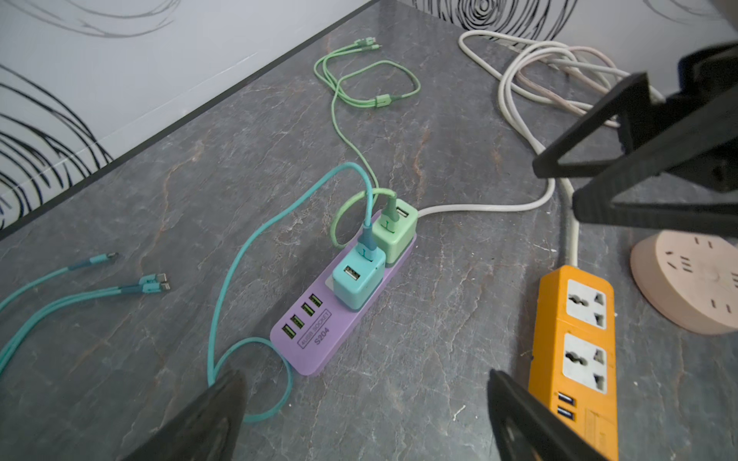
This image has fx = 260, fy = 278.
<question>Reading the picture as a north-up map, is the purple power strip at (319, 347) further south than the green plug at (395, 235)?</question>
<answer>yes</answer>
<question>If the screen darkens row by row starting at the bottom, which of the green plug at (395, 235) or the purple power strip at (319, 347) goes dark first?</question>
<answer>the purple power strip</answer>
